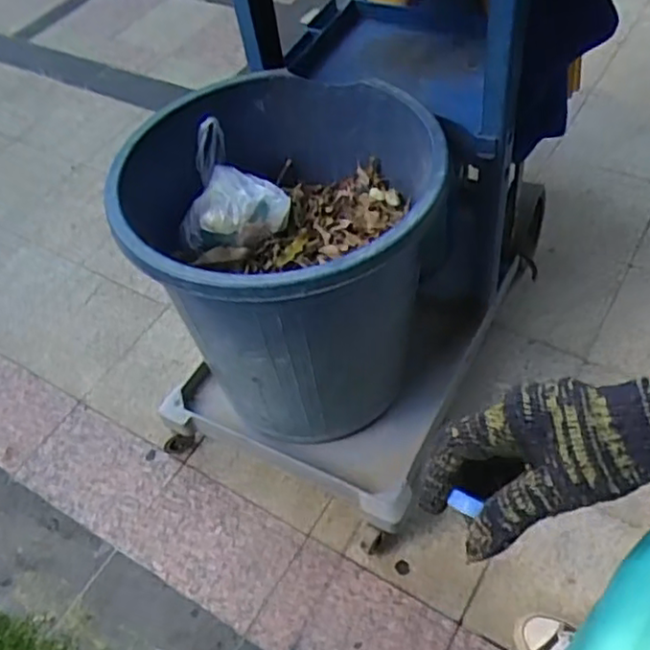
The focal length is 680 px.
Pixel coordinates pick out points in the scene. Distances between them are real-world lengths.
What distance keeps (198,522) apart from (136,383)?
0.35m

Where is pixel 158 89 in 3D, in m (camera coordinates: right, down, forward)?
(-0.473, -0.670, 1.933)

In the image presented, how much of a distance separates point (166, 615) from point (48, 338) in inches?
27.11

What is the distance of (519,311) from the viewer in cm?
147.0

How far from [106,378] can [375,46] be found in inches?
33.94

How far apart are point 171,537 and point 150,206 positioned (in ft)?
2.04

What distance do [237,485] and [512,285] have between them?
2.333ft

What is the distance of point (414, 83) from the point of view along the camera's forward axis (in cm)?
106.3

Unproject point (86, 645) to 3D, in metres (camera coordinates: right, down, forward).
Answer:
(-0.404, 0.544, 1.152)

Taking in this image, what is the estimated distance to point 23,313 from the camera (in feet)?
5.17

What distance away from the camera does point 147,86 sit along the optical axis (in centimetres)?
193.7

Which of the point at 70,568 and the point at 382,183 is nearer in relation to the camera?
the point at 382,183

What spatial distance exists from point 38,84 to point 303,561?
1462 millimetres

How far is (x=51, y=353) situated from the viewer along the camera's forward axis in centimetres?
151.0

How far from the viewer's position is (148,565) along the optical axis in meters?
1.22

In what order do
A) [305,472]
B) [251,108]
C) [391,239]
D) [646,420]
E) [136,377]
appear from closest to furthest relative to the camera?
[646,420]
[391,239]
[251,108]
[305,472]
[136,377]

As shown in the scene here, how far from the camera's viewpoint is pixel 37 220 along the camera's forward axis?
170.2 centimetres

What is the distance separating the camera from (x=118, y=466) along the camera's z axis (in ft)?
4.43

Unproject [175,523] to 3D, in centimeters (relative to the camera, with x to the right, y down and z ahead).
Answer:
(-27.9, 37.2, 127.2)

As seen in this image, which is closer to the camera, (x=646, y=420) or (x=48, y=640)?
(x=646, y=420)

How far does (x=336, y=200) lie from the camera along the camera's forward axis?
1105mm

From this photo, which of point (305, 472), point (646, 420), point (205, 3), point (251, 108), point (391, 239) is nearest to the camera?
point (646, 420)

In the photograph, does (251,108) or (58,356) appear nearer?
(251,108)
